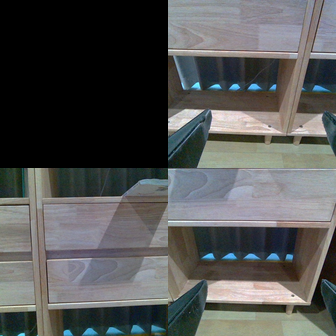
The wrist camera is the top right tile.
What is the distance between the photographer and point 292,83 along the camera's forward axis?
0.447 metres

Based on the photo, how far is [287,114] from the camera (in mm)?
521

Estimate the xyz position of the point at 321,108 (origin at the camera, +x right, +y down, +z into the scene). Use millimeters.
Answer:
(353, 127, 696)

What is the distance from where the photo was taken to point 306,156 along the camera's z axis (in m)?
0.638

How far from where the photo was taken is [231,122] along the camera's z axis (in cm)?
61.8

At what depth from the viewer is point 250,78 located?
85.7 cm

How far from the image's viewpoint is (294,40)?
1.239ft

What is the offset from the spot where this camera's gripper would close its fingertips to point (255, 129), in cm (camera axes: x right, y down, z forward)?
(0.4, 16.9, 48.6)

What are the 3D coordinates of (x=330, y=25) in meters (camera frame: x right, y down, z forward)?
(0.208, -0.154, 0.365)

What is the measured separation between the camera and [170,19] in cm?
36.6

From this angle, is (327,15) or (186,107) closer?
(327,15)

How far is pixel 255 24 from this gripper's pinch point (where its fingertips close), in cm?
31.3

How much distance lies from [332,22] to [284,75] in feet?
0.775

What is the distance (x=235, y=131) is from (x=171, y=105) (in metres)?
0.378

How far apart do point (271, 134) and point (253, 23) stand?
0.430 meters

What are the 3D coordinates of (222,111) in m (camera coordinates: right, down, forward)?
(-0.145, 0.133, 0.684)

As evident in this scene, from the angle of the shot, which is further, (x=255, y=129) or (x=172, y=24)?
(x=255, y=129)

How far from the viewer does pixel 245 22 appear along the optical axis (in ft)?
1.178

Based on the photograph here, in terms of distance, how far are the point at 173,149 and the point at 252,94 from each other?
760 millimetres

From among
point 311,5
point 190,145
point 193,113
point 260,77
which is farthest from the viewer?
point 260,77

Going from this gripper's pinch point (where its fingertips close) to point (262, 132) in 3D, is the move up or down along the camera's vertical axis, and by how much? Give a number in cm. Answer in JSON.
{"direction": "down", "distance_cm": 17.9}

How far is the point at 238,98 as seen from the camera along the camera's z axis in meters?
0.791

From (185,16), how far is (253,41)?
18.7 cm

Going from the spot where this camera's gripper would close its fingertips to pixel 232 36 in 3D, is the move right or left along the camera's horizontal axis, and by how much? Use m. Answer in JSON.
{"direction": "left", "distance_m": 0.062}

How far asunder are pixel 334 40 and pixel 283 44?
144 mm

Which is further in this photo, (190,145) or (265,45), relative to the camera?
(265,45)

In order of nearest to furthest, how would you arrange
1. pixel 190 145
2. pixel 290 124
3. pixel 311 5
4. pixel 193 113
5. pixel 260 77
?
pixel 190 145
pixel 311 5
pixel 290 124
pixel 193 113
pixel 260 77
